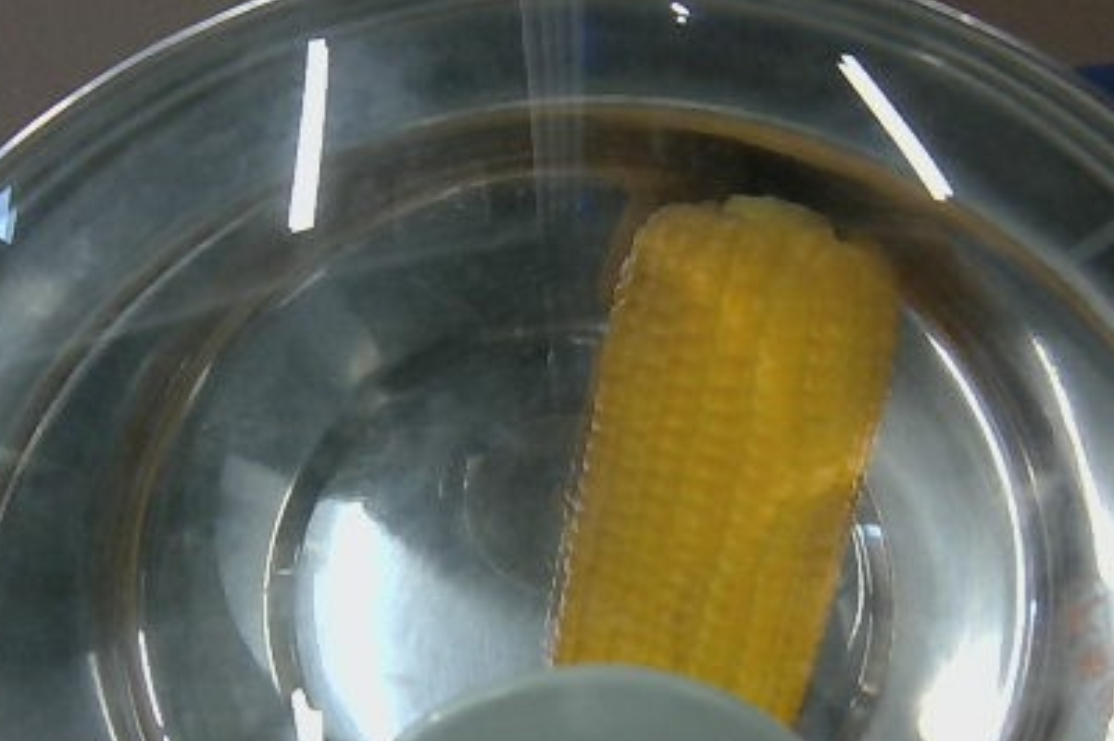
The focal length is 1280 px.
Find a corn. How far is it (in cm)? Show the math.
Pixel: (754, 326)
Edges: (592, 411), (858, 482)
Span in pixels = sqrt((858 - 592)^2 + (482 - 411)^2) = 275 px
True span: about 4.8 cm
Distance from the camera = focal length * true span / span in pixels = 1280 * 4.8 / 275 = 22.3 cm
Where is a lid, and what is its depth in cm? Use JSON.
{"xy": [168, 492], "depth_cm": 24.8}
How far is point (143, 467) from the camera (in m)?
0.236
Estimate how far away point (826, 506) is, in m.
0.217
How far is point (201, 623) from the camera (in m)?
0.265
